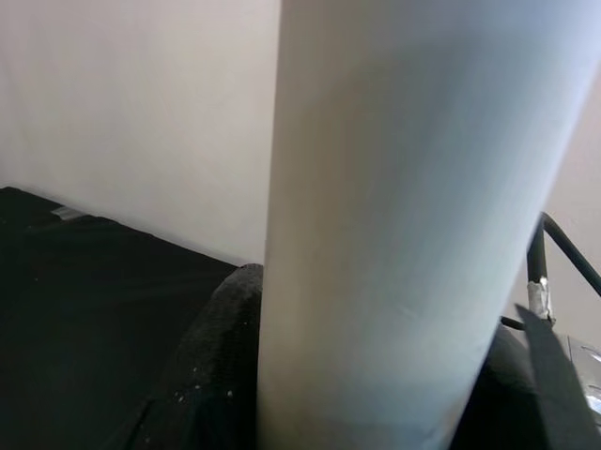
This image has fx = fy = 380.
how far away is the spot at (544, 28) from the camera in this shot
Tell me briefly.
The spot at (544, 28) is at a depth of 4.7 centimetres.
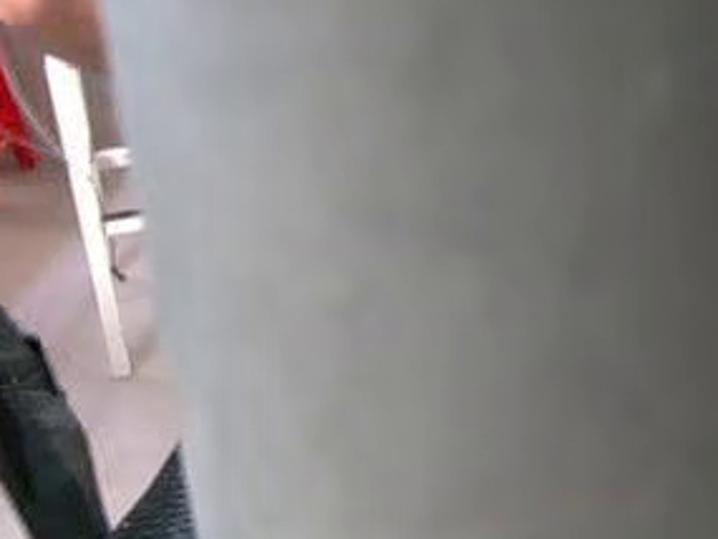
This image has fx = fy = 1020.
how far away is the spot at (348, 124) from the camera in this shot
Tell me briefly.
The spot at (348, 124) is at a depth of 4.3 centimetres.
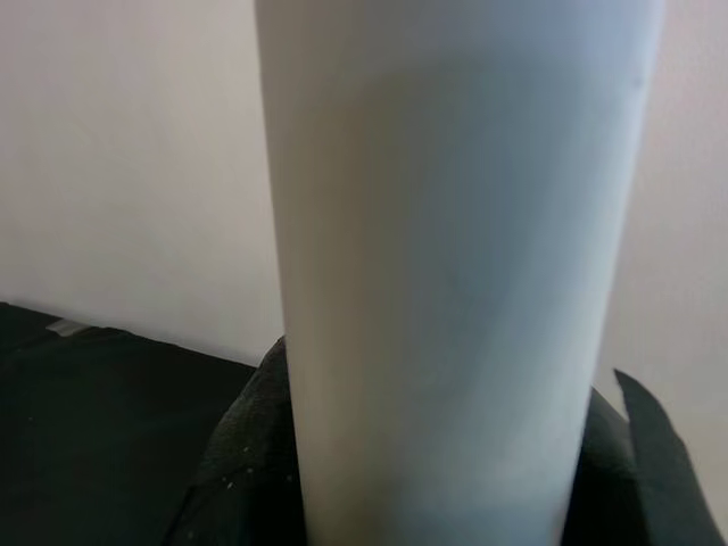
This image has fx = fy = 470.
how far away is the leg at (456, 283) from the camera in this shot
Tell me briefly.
The leg at (456, 283) is at a depth of 5.5 centimetres.
